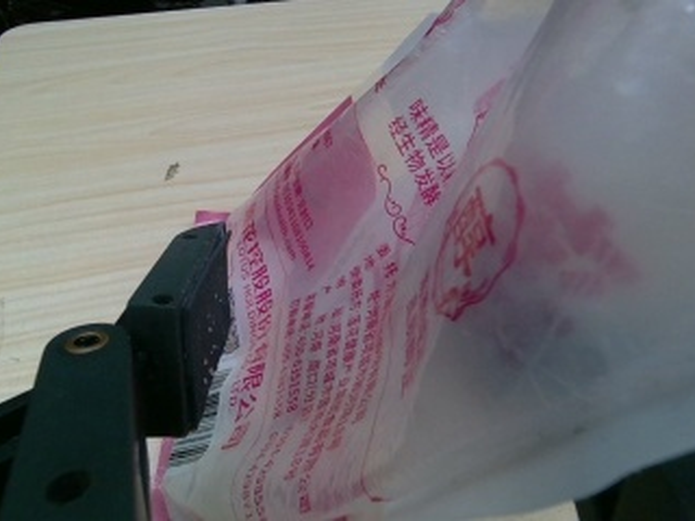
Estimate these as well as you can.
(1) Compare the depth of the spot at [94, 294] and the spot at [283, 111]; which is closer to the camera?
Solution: spot at [94, 294]
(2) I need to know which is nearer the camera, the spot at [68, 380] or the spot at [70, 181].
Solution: spot at [68, 380]
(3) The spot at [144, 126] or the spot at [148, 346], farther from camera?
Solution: spot at [144, 126]
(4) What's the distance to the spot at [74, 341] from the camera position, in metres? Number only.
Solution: 0.068
